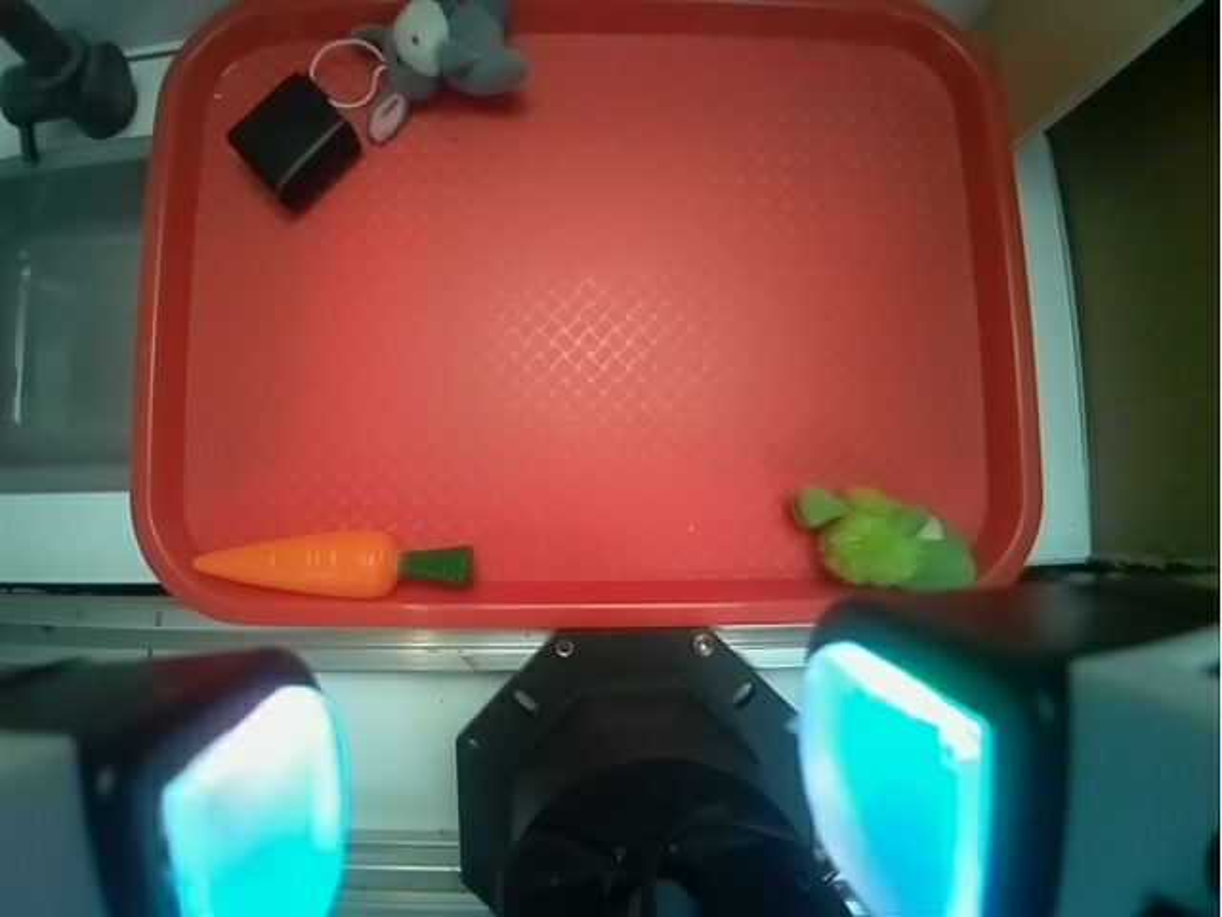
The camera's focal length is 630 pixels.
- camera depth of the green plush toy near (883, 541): 25 cm
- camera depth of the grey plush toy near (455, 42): 26 cm
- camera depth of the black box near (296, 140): 27 cm
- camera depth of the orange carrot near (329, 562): 26 cm
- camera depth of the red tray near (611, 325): 29 cm
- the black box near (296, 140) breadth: 5 cm
